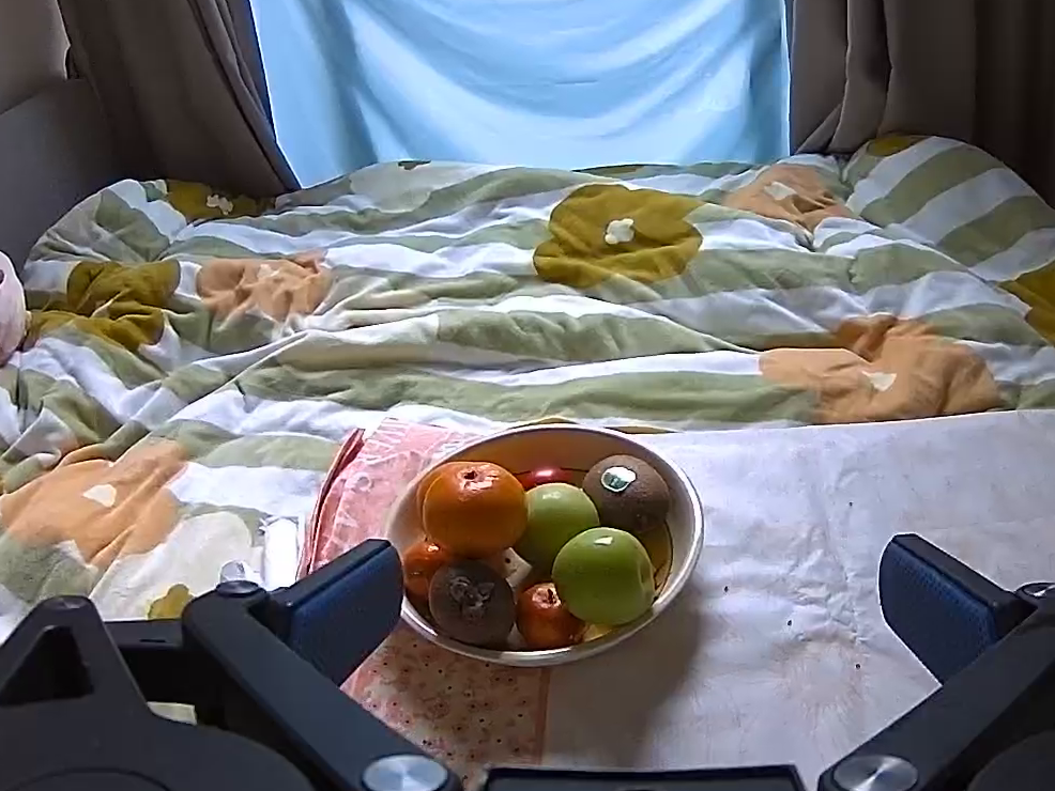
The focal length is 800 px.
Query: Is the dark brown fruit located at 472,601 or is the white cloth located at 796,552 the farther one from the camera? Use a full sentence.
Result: Of the pair the dark brown fruit located at 472,601 and the white cloth located at 796,552, the one farther out is the white cloth.
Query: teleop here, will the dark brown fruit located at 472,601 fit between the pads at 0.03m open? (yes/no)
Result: No.
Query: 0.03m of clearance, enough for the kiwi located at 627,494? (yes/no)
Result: No.
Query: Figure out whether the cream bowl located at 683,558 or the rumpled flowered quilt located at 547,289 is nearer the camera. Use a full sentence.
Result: In this photo, of the rumpled flowered quilt located at 547,289 and the cream bowl located at 683,558, the one closer to the camera is the cream bowl.
